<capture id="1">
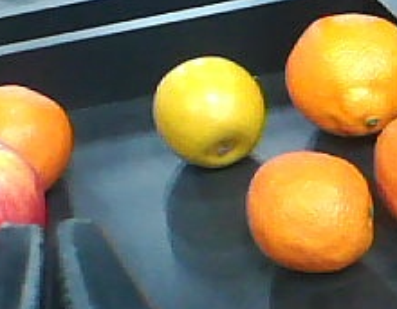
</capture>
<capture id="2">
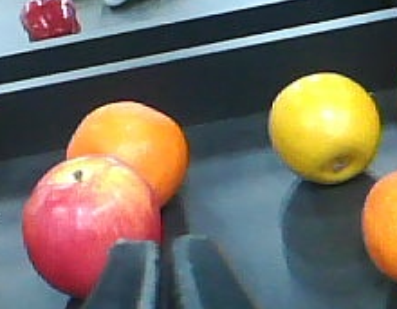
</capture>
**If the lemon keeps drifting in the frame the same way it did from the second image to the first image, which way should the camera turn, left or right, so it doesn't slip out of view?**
left

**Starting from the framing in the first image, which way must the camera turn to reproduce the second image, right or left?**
left

